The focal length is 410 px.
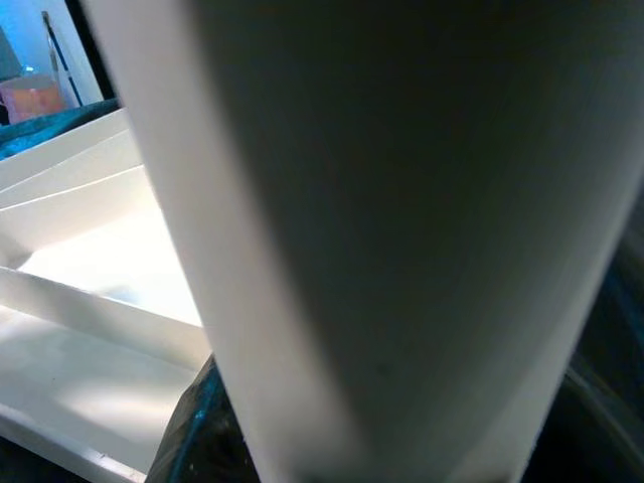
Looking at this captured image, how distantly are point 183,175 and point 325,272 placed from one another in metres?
0.021

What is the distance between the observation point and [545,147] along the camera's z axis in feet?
0.147

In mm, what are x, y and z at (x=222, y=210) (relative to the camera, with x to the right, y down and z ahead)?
(-12, -3, 50)

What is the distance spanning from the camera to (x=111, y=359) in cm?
18.6

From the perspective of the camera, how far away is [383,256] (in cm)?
4.6

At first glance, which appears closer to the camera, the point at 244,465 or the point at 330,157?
the point at 330,157

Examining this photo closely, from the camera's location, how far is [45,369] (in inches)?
7.27

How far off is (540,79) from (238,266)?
39mm

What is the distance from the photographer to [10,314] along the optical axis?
215 millimetres

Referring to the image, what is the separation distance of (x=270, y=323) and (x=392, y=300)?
1.6 cm

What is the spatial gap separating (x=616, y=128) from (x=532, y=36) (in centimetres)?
2.1

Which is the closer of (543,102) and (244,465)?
(543,102)

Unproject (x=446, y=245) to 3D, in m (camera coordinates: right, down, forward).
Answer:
(0.014, 0.001, 0.045)

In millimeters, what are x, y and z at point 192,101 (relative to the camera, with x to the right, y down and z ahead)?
(-14, -15, 44)

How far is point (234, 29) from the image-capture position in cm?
3.9

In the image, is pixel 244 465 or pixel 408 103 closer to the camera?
pixel 408 103

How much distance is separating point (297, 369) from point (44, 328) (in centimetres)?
20.6

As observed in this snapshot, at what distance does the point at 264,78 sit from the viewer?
40mm

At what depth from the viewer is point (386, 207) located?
4.3cm

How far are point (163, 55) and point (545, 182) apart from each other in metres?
0.045

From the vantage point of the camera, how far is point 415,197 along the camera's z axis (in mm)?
42
